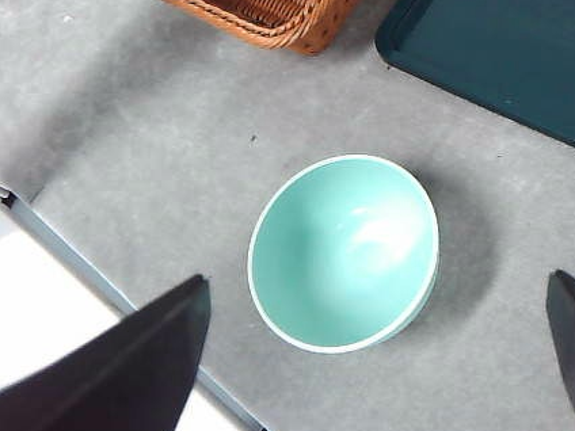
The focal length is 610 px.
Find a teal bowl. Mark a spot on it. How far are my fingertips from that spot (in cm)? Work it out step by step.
Where the fingertips would meet: at (383, 292), depth ≈ 12.3 cm
Teal bowl: at (342, 262), depth ≈ 40.8 cm
Ahead = object depth - fingertip depth = 40.8 - 12.3 = 28.5 cm
Right of the fingertips ≈ -2.5 cm
Down from the fingertips ≈ 4.8 cm
Distance = √(ahead² + right² + down²) = √(28.5² + (-2.5)² + 4.8²) = 29.0 cm
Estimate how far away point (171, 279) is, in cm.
45.1
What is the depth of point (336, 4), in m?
0.47
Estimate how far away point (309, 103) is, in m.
0.48
